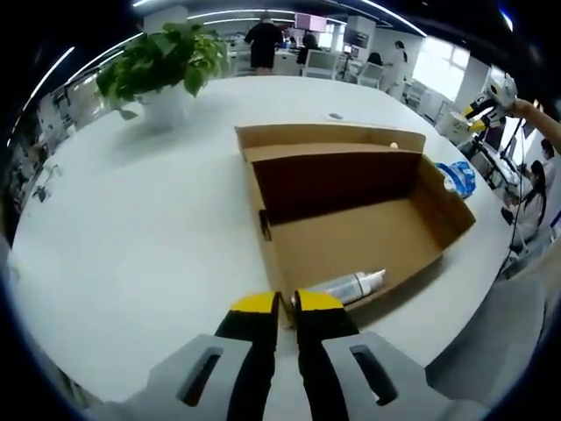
Going straight from the slim bottle at (348, 285) to pixel (294, 117) covers 428 millimeters.
Between pixel (268, 127) and the slim bottle at (348, 285), the greater distance from the camera belongs to pixel (268, 127).
Judging by eye, pixel (143, 251) is 192 millimeters from the camera.
